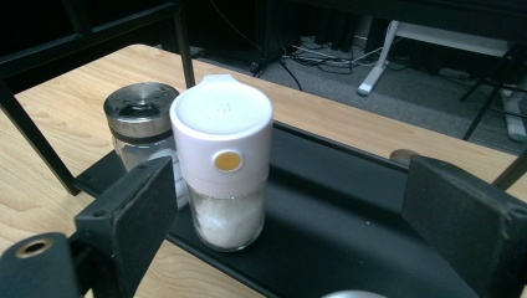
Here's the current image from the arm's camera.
1. Can I get the width of the white-capped shaker seen at (221, 163)?
For the white-capped shaker seen at (221, 163), the width is 5.3 centimeters.
2. From the camera, how far is the white-capped shaker seen at (221, 163)?
The z-distance from the camera to the white-capped shaker seen at (221, 163) is 14.7 centimeters.
